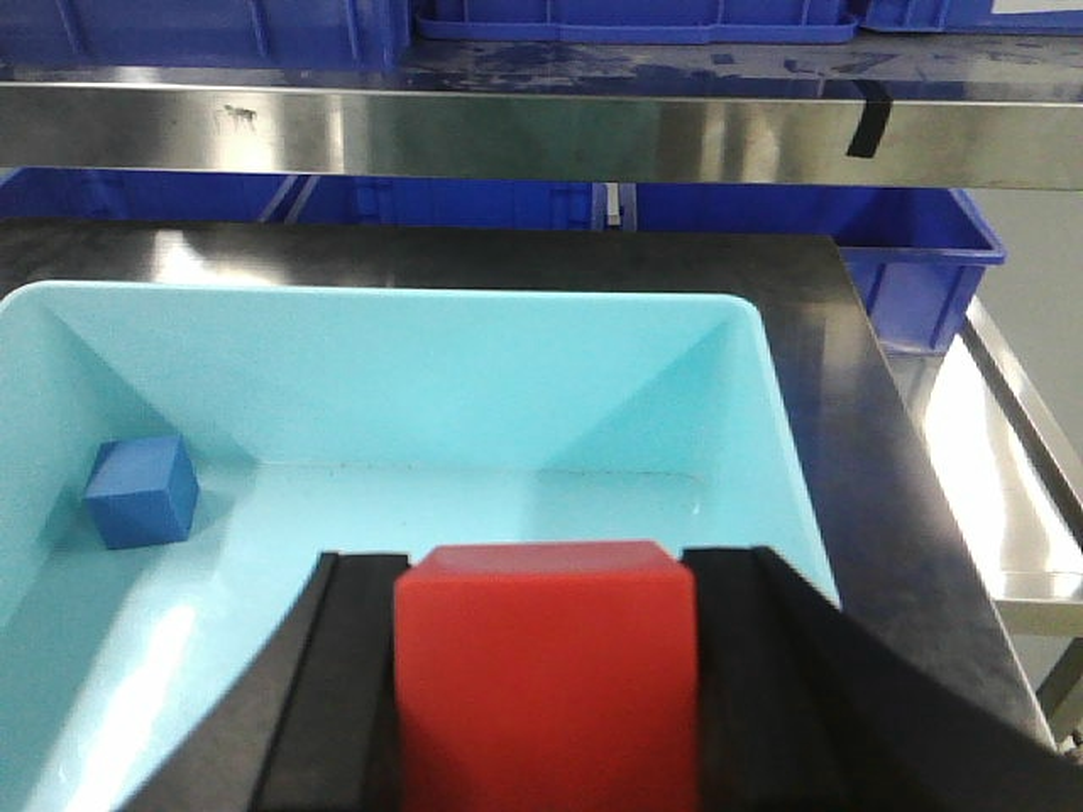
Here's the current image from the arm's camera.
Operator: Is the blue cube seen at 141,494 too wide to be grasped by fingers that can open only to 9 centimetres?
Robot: no
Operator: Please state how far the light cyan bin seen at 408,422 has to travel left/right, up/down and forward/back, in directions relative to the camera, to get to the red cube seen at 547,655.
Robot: 6.4 centimetres to the right / 0.8 centimetres down / 30.6 centimetres back
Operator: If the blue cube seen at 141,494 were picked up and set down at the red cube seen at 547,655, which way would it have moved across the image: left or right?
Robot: right
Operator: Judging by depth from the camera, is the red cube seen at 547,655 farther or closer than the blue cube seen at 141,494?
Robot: closer
